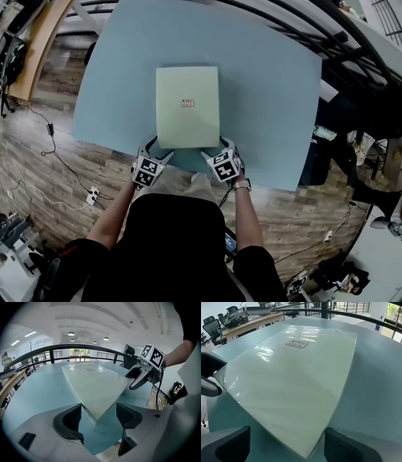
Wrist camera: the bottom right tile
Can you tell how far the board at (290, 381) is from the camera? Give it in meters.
Somewhere near 0.121 meters.
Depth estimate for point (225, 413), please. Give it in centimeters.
Roughly 15.6 centimeters from the viewpoint.
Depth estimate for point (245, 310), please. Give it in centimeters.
I'd say 101.7 centimeters.
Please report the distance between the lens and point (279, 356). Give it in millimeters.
About 144 millimeters from the camera.
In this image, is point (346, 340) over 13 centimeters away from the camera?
Yes
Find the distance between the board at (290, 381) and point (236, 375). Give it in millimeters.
115 millimeters
